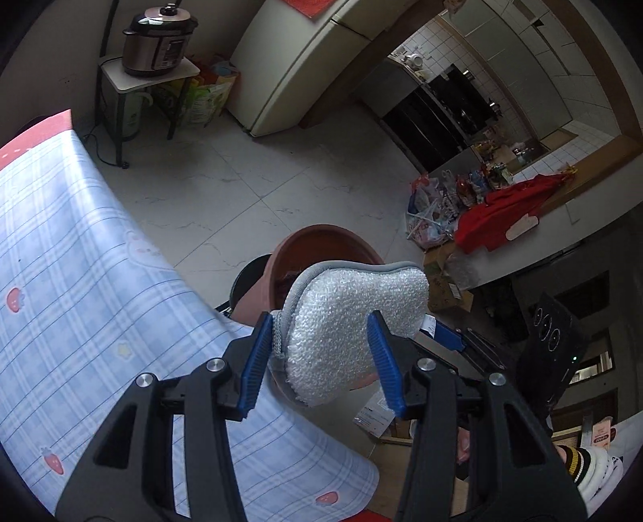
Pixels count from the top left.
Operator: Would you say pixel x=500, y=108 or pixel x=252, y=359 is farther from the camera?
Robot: Pixel x=500, y=108.
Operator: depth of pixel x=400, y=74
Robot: Around 2.15 m.
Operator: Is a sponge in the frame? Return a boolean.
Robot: True
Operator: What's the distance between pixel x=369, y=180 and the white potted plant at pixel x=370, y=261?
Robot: Not visible.
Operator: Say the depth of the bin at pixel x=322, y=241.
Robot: Around 0.41 m.
